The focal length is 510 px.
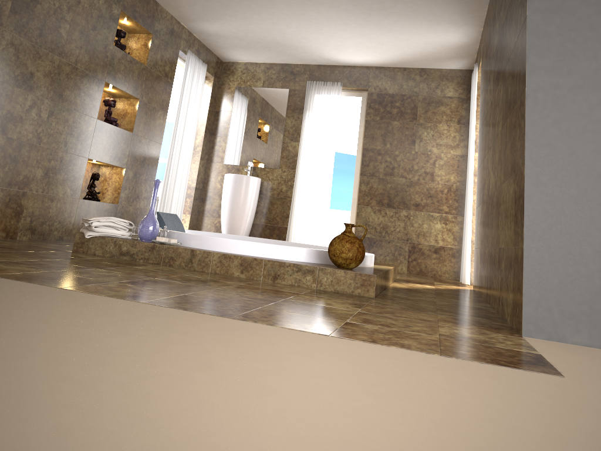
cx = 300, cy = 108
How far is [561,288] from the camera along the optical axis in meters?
2.09

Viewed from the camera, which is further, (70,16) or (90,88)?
(90,88)

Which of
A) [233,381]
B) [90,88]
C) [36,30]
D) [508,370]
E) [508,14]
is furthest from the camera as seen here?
[90,88]

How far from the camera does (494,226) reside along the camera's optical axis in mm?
3214

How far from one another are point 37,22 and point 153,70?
1654 mm

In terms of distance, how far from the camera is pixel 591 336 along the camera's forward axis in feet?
6.62

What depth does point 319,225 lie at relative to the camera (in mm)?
6158

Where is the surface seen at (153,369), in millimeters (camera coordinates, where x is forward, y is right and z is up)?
(1015, -294, -521)

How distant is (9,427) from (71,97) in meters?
3.90

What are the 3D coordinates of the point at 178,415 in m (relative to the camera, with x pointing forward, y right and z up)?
(0.79, -0.19, -0.48)

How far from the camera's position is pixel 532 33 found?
2.39m

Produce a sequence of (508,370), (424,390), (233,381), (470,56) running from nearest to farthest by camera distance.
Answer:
(233,381) < (424,390) < (508,370) < (470,56)

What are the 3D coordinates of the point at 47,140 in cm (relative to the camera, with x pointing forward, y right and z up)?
(400, -199, -25)

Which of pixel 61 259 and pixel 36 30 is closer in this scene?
pixel 61 259

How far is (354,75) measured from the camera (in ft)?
21.7

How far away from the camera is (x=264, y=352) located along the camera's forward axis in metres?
1.26

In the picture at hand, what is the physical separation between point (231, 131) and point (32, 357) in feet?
19.1

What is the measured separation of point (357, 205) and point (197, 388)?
17.9ft

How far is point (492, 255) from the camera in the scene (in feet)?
10.6

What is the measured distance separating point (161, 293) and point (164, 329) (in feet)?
2.19

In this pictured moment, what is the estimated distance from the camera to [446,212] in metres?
5.88

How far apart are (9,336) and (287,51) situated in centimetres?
547

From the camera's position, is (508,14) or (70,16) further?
(70,16)
